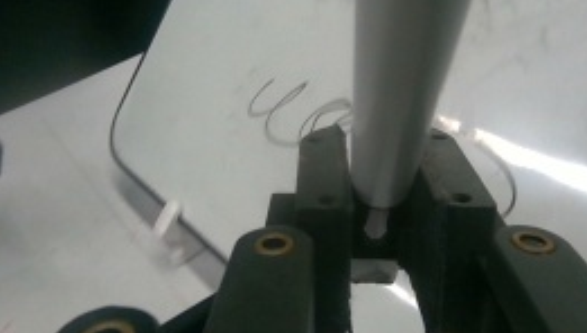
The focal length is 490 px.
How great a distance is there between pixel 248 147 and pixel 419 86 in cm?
20.0

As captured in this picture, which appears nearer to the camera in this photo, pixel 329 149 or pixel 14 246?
pixel 329 149

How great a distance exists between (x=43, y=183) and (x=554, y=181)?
0.364m

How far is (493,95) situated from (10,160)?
1.324 feet

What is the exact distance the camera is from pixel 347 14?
232 mm

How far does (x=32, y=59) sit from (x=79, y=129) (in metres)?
0.137

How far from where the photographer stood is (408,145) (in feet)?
0.233

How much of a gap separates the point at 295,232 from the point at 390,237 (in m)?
0.024

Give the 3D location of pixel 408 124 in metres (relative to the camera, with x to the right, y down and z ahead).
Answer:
(0.016, -0.006, 0.066)

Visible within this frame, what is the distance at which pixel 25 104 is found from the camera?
0.544m

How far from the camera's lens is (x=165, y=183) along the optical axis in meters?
0.297

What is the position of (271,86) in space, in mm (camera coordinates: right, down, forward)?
(-11, -42, 256)

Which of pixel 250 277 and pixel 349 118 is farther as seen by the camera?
pixel 349 118

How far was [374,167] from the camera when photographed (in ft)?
0.254

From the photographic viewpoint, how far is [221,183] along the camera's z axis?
26.3 cm

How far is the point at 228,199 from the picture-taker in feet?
0.841

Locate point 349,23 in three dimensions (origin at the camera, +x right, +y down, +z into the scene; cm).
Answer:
(2.7, -6.9, 23.0)

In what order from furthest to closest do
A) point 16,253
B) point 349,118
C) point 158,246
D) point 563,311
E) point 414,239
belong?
1. point 16,253
2. point 158,246
3. point 349,118
4. point 414,239
5. point 563,311

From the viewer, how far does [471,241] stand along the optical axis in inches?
2.86

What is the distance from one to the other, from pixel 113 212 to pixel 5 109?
0.921 ft

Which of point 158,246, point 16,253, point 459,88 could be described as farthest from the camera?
point 16,253

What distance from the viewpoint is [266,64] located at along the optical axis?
26.3cm

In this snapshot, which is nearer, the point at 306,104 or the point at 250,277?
the point at 250,277
